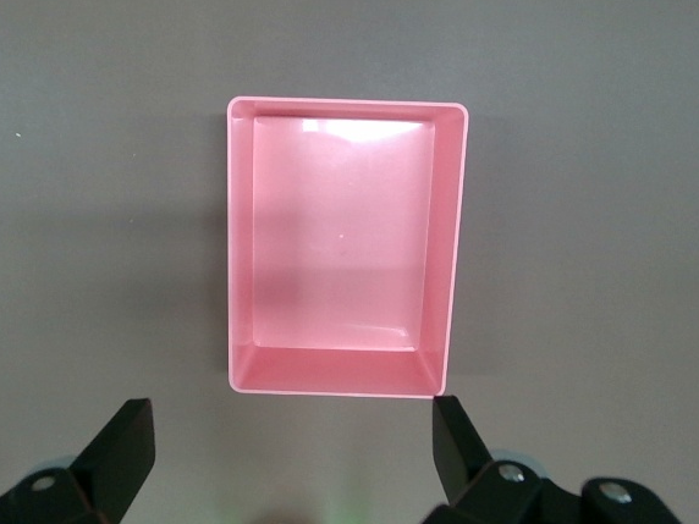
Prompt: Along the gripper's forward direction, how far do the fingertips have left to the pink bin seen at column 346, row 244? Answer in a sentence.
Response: The pink bin seen at column 346, row 244 lies ahead of the gripper tips, along the gripper axis, by 43.4 centimetres.

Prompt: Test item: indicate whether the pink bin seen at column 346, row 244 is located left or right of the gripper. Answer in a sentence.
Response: From the hand's current position, the pink bin seen at column 346, row 244 is to the right.

